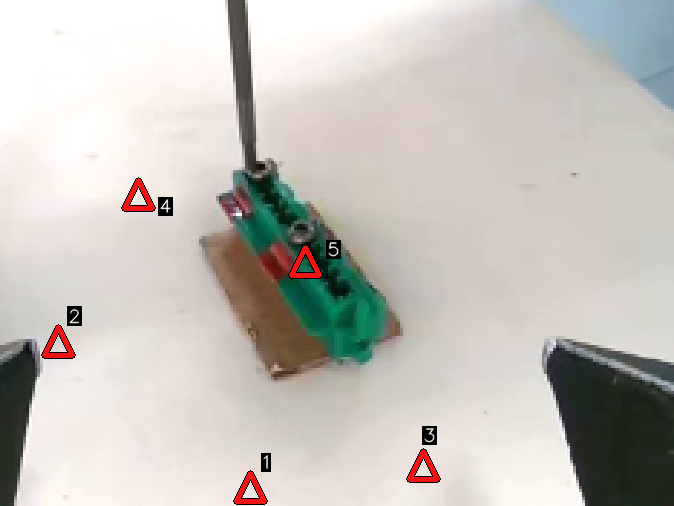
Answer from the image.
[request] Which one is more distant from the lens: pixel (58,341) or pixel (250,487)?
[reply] That's pixel (58,341).
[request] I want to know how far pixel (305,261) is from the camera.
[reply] It's roughly 144 millimeters from the lens.
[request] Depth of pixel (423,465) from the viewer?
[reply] That's 129 millimeters.
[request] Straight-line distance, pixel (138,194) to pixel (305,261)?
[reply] That's roughly 55 millimeters.
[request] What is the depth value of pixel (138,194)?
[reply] That's 176 millimeters.
